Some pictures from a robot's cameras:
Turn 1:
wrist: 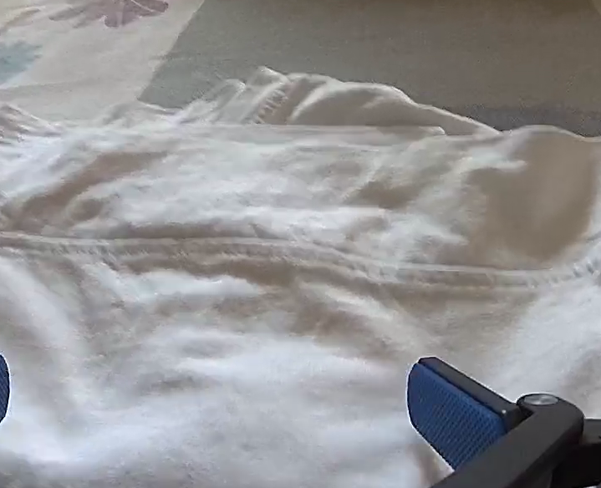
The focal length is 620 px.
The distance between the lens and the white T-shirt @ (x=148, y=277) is 0.202 metres.
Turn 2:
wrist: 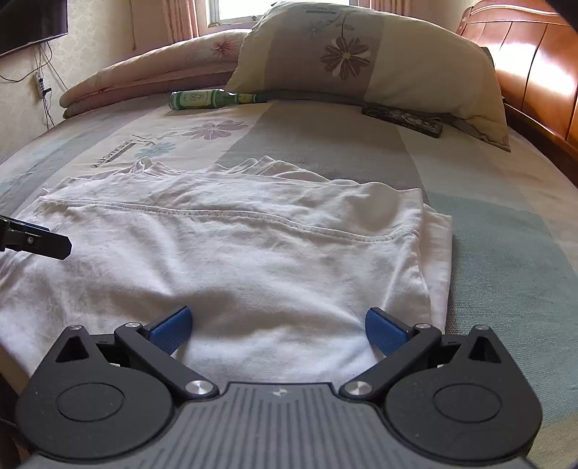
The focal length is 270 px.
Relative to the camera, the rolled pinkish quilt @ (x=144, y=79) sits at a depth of 0.821 metres.
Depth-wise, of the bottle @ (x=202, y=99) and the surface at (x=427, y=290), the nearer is the surface at (x=427, y=290).
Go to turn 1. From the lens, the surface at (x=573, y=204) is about 0.194 metres away.
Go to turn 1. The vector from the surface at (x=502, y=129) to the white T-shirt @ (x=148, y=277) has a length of 0.152 metres.
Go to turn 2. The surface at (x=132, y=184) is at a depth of 0.261 metres.
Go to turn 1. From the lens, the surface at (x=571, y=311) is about 0.173 metres away.
